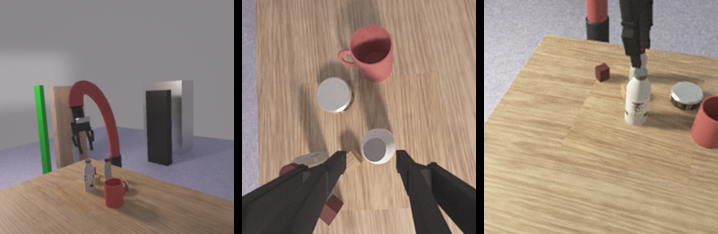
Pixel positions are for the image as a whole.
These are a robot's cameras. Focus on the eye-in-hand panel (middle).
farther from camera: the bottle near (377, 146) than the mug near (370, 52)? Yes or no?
No
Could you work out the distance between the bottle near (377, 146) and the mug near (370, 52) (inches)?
Approx. 10.5 inches
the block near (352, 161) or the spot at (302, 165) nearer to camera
The spot at (302, 165)
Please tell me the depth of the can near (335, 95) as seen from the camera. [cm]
Approx. 34.2 centimeters
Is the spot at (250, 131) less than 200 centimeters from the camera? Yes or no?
Yes
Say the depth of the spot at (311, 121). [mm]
Approx. 388 millimeters
